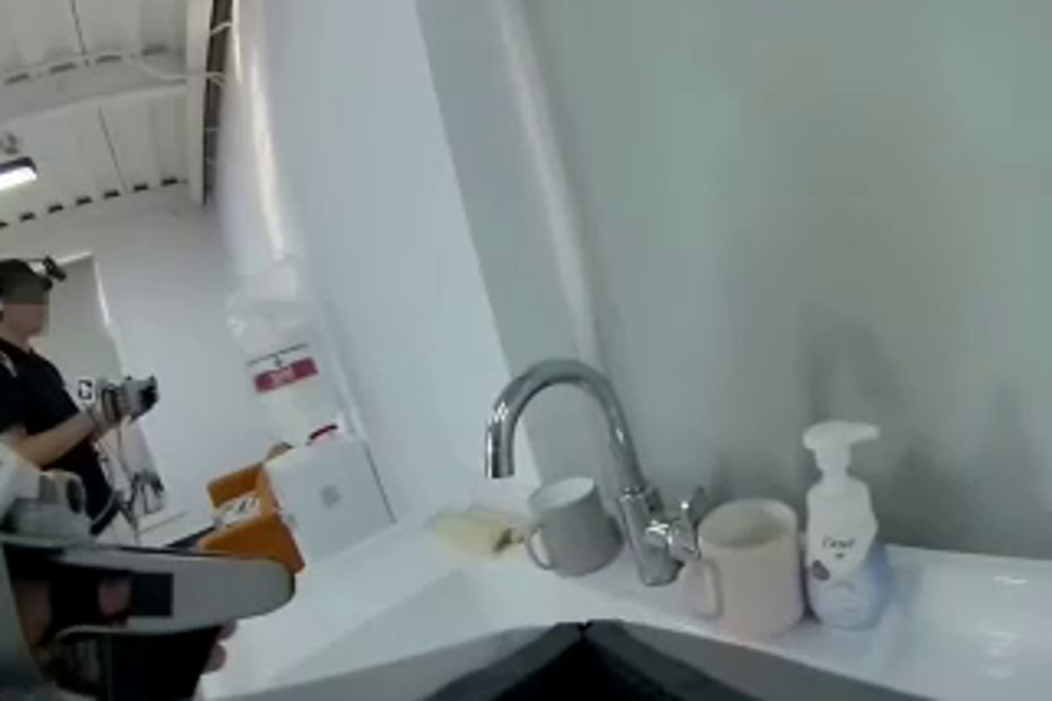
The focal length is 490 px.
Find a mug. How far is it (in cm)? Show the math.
Location: (748, 565)
Opposite edges: (699, 569), (801, 569)
Span in pixels = 801 − 699 = 102 px
Real span ≈ 8.1 cm
Distance = focal length × real span / span in pixels = 490 × 8.1 / 102 = 38.9 cm
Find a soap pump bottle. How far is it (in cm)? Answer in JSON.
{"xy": [847, 529], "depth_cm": 32.9}
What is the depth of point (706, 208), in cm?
55.8
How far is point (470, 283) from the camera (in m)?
0.692
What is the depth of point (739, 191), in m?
0.523
